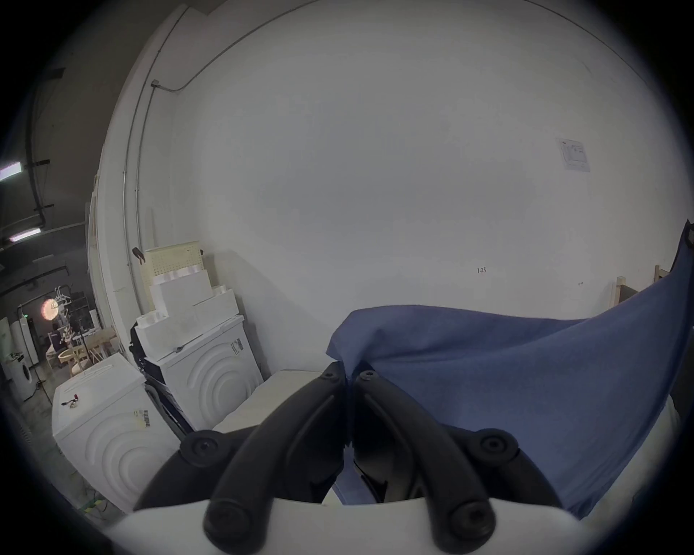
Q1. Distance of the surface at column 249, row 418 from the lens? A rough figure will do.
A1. 69cm

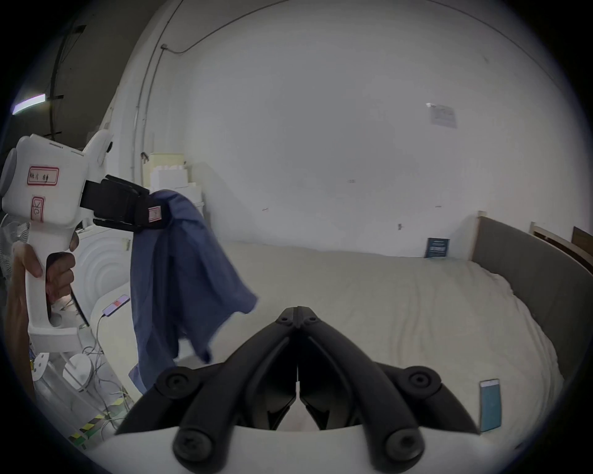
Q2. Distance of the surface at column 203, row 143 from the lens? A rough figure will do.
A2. 140cm

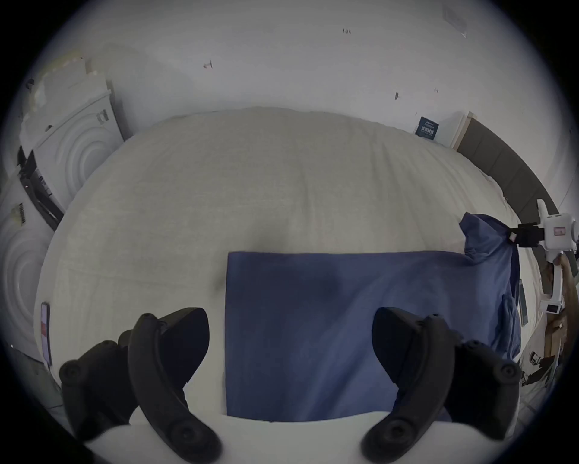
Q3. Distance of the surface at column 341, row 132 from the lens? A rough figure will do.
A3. 49cm

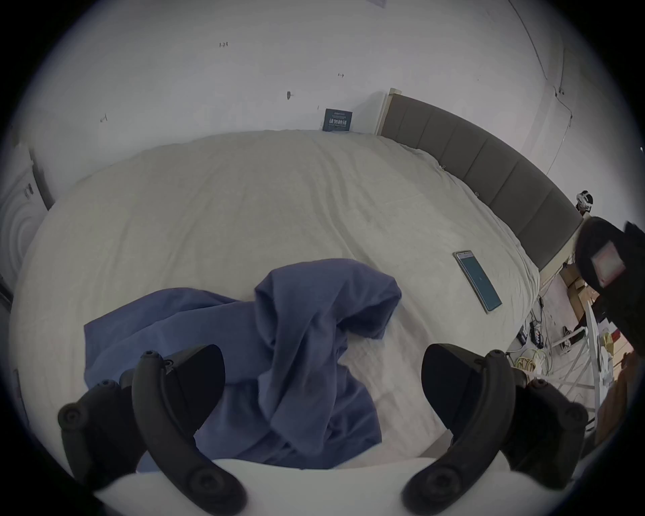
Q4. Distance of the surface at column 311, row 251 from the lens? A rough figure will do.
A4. 31cm

